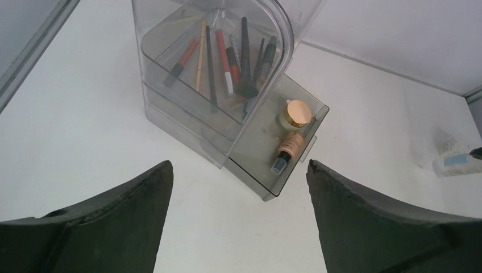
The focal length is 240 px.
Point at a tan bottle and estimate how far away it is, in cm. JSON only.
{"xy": [290, 148], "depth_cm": 46.0}
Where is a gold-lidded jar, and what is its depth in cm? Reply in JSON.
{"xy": [297, 114], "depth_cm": 48.5}
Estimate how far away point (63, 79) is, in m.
0.432
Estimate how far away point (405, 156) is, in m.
0.590
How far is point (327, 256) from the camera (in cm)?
11.5
